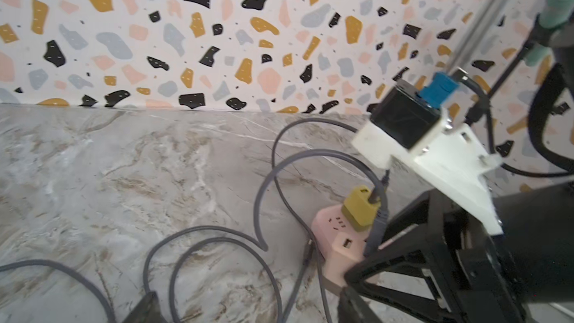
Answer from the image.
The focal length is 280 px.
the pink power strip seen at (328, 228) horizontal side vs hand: right
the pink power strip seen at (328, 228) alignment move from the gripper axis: right 10.9 centimeters, down 17.4 centimeters
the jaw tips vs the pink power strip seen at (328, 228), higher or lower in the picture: lower
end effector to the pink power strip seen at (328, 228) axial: 22.6 centimeters
